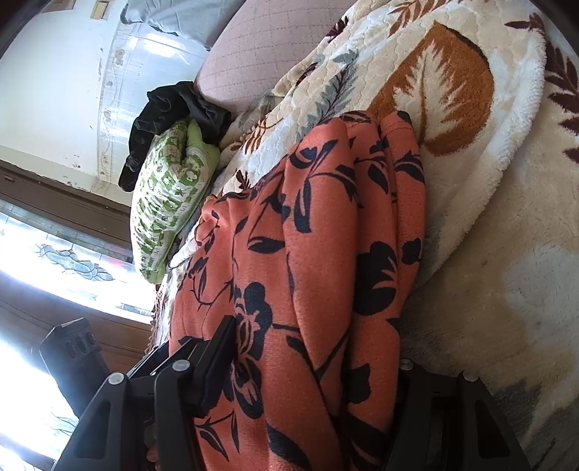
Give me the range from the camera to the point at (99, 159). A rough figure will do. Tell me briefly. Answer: Roughly 88 cm.
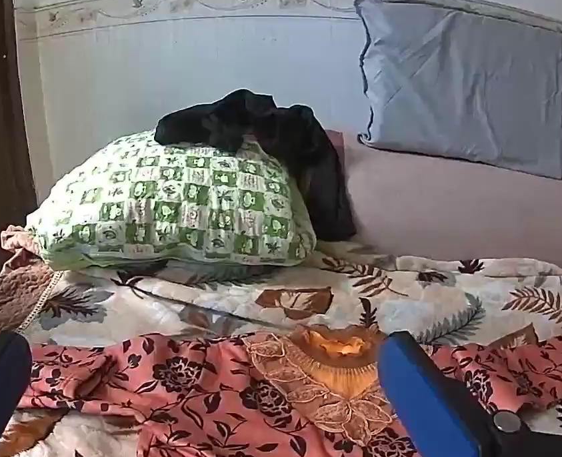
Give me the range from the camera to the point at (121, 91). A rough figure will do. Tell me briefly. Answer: Roughly 107 cm.
